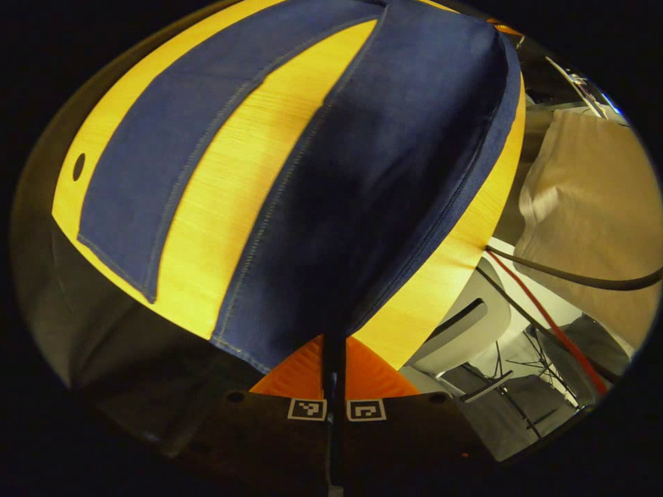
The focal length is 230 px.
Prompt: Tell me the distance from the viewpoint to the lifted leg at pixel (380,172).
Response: Approximately 0.179 m

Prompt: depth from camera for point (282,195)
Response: Approximately 0.184 m

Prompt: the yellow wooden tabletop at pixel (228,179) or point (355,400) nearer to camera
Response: Point (355,400)

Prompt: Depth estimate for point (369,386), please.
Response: Approximately 0.080 m

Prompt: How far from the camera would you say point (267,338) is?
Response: Approximately 0.207 m

